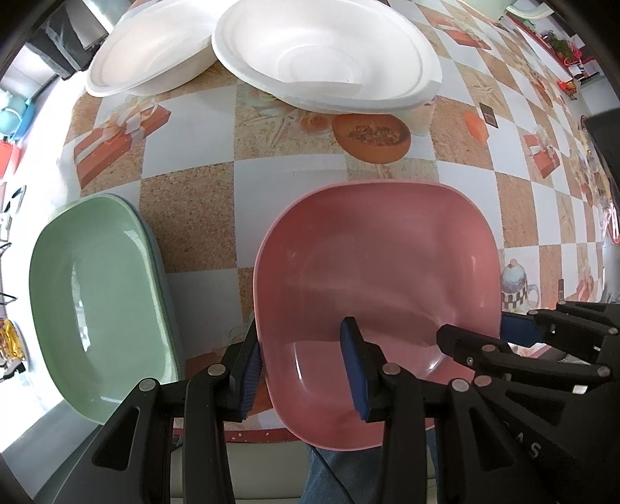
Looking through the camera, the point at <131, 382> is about 5.1 in away.
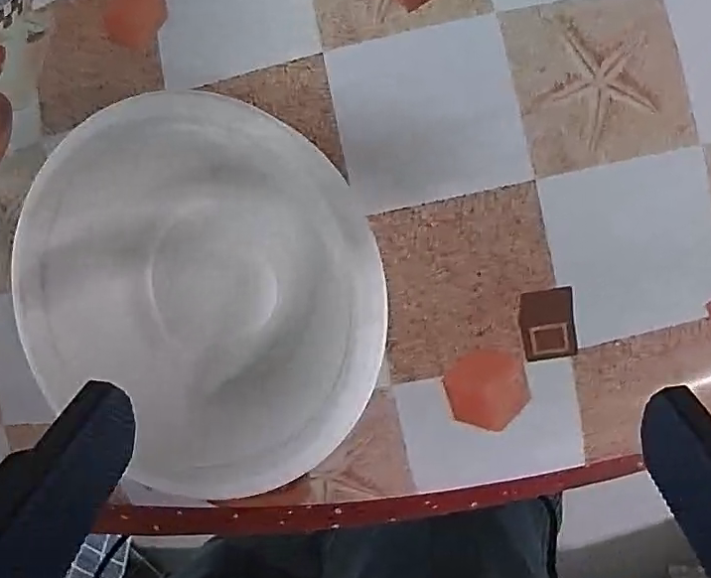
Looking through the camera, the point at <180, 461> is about 8.1 in away.
